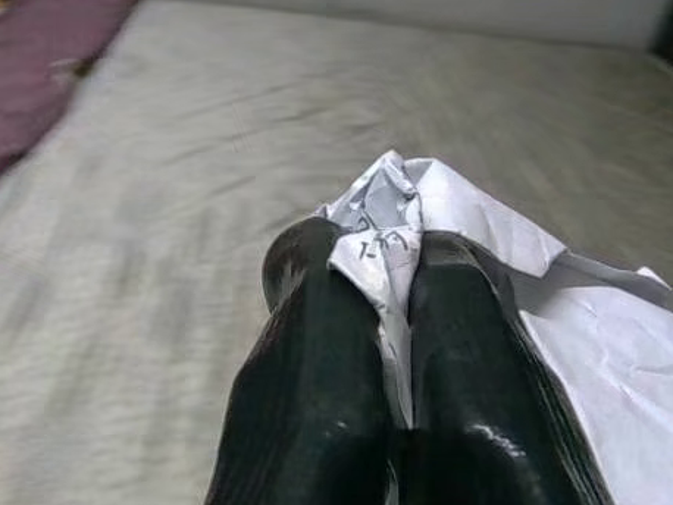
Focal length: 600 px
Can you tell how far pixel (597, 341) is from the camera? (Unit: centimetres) 11.1 centimetres or so.
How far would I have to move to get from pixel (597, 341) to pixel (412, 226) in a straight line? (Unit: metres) About 0.046 metres.
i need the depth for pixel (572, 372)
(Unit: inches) Pixel (572, 372) sits about 4.1 inches away.
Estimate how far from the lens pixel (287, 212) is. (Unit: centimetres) Maybe 72.6 centimetres.
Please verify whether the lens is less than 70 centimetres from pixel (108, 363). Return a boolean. true
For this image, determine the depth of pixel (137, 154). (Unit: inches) Roughly 30.8 inches from the viewpoint.
